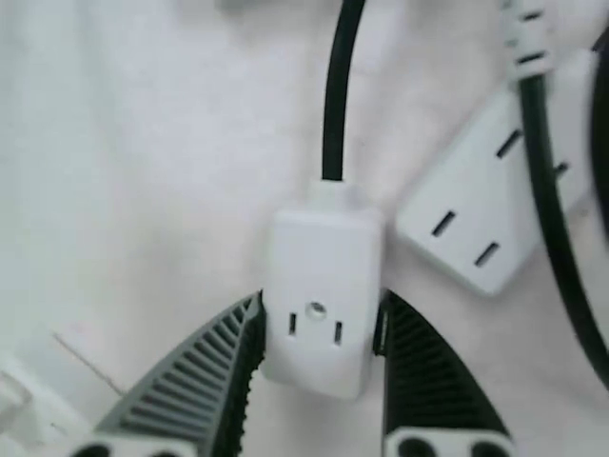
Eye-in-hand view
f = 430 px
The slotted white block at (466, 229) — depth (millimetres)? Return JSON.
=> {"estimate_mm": 109}
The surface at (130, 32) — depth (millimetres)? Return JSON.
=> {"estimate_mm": 127}
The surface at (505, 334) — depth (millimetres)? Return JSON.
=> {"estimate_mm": 128}
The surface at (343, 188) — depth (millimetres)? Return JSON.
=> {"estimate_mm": 106}
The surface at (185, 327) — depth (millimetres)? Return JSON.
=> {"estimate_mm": 152}
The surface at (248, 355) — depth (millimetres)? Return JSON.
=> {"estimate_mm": 98}
